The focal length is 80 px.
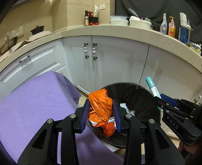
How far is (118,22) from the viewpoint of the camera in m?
0.54

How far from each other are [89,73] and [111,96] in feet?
1.16

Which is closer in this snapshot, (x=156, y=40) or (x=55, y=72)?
(x=156, y=40)

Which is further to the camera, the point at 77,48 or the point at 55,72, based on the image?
the point at 77,48

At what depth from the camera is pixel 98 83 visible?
646 mm

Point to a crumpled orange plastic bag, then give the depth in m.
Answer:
[101, 101], 0.108 m

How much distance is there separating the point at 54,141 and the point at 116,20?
79.3 centimetres

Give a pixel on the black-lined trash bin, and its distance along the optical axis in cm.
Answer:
(142, 94), 32.0 cm

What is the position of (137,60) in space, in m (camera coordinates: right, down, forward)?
(0.178, -0.110, 0.348)

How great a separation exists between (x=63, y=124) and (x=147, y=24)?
0.64m

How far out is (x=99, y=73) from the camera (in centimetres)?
57.3

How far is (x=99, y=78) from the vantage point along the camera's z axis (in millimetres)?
608

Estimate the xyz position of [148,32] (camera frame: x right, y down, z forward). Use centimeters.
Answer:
(18.4, -19.5, 21.7)

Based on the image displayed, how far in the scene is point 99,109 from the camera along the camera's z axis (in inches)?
4.10

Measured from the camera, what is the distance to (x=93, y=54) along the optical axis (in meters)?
0.47

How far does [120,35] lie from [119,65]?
17.3cm

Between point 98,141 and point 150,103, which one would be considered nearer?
point 98,141

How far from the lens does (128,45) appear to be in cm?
33.6

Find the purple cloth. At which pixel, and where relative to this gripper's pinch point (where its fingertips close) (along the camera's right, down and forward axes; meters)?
[35, 96], offset (-0.221, 0.013, 0.057)

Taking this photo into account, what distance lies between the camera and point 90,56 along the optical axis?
0.53 meters
